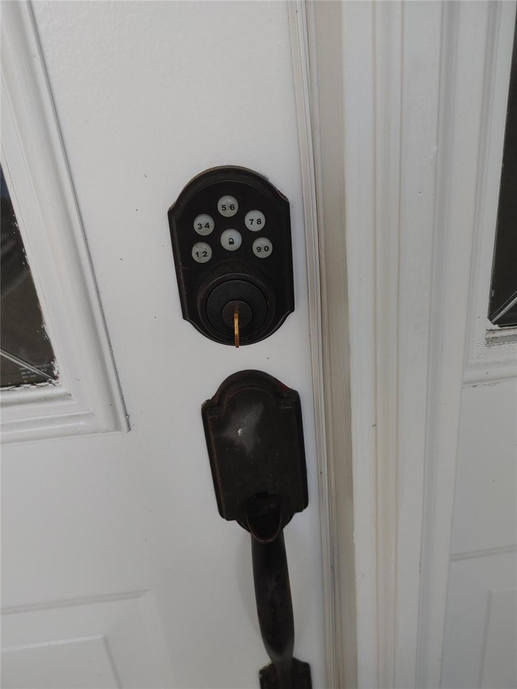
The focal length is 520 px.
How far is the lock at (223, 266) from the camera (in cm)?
33.6
